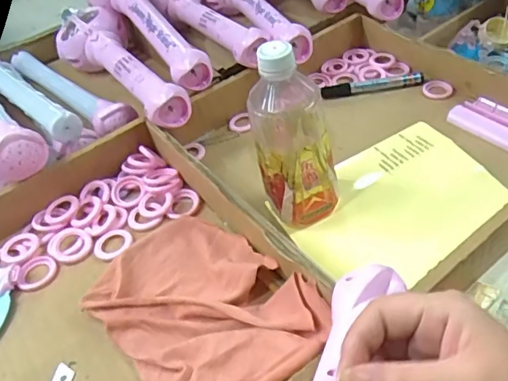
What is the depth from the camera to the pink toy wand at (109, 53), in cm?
69.4
